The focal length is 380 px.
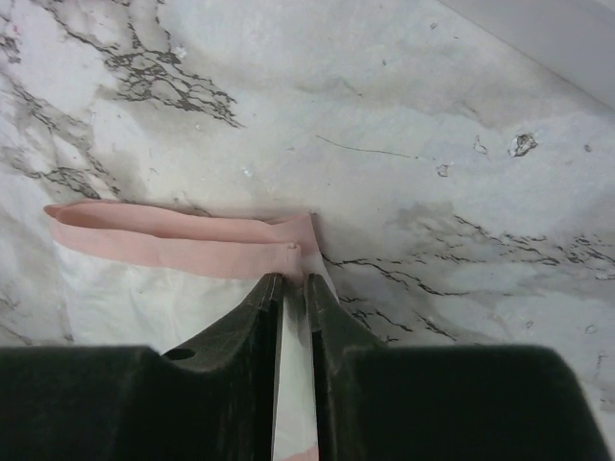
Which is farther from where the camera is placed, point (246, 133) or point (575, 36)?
point (246, 133)

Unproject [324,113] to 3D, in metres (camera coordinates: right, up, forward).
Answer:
(0.005, 0.044, 0.138)

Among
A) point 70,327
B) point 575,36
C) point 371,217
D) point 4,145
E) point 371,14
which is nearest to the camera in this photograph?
point 575,36

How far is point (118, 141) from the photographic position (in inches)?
6.88

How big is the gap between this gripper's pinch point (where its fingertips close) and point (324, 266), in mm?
14

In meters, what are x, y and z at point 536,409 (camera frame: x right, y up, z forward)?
(0.018, -0.014, 0.029)

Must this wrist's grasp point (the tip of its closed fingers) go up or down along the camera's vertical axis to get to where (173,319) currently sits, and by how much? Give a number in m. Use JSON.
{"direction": "down", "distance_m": 0.024}

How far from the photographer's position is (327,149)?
142 millimetres

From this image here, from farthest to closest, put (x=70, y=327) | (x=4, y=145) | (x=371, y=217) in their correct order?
(x=70, y=327)
(x=4, y=145)
(x=371, y=217)

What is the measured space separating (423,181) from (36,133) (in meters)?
0.193

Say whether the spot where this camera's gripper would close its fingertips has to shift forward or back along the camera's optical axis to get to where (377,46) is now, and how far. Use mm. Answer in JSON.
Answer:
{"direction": "back", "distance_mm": 24}

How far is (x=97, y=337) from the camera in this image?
219 millimetres

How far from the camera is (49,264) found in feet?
0.722

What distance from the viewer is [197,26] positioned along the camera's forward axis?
145 mm

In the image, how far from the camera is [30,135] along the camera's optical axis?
0.635 feet

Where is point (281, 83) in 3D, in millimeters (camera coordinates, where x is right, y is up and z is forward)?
(-11, 56, 140)

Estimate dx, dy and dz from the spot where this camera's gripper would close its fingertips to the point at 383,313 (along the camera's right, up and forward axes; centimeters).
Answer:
(3.6, -1.3, 0.5)

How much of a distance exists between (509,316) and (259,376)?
0.099 m

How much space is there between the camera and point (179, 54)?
15.1 cm

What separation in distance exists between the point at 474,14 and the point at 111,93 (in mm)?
150

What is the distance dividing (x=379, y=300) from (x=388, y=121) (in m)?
0.070

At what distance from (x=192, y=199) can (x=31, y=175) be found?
0.105 m

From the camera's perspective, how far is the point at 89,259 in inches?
7.65

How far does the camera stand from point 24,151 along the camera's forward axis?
0.199 meters

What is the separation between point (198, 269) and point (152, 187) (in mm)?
44

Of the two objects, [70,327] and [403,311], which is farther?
[70,327]

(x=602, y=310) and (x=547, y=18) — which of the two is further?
(x=602, y=310)
